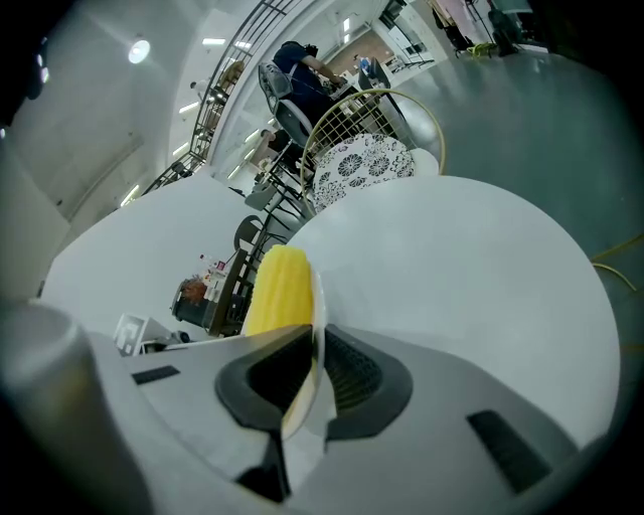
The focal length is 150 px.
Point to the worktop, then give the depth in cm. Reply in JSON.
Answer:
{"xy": [453, 263], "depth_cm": 9.3}

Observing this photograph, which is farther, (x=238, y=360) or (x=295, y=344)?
(x=295, y=344)

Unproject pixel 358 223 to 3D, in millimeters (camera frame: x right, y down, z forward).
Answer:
(49, -38, 190)

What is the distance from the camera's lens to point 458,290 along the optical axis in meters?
0.084

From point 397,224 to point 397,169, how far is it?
0.394 meters

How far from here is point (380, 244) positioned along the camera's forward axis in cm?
15.3

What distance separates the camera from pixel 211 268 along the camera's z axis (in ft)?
3.023

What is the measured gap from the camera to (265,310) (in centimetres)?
11.7

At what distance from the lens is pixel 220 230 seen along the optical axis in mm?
2534

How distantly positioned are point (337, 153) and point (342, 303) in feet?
1.979

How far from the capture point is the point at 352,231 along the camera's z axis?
0.192 meters

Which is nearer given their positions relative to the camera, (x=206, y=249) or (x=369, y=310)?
(x=369, y=310)

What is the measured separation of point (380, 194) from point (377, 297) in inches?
4.99

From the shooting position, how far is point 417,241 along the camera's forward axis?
0.405ft

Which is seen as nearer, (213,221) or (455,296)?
(455,296)

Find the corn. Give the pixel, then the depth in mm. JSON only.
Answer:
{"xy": [280, 291], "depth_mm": 118}

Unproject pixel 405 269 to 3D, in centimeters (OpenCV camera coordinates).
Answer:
(7.5, 1.4, 12.3)

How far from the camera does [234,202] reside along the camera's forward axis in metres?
2.941

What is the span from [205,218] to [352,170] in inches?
117.44
